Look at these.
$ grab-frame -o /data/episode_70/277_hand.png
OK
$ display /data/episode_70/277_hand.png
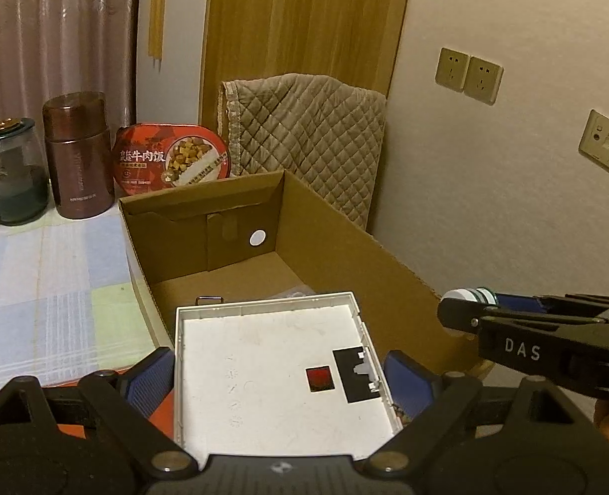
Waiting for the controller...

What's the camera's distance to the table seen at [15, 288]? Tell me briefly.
The camera is 38.6 cm from the table seen at [15, 288].

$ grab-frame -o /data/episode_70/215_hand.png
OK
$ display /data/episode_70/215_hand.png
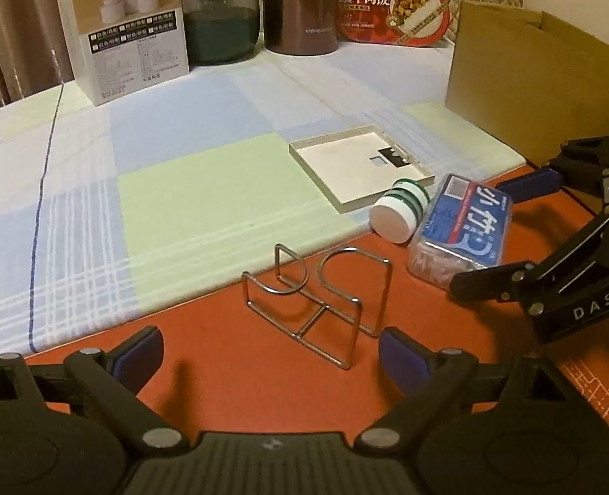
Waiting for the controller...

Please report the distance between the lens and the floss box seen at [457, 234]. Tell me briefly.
20.5 cm, roughly.

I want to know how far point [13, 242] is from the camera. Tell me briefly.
Looks like 22.0 cm.

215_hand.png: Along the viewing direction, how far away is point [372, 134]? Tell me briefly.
I'd say 32.8 cm.

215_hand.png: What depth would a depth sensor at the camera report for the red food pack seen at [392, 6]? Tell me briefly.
That's 49.5 cm.

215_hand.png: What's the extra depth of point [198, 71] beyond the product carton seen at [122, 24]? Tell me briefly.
10.2 cm behind.

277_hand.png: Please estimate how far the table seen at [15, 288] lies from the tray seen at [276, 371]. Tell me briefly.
About 43.8 cm.

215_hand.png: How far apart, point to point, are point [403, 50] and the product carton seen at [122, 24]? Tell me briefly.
They're about 41.0 cm apart.

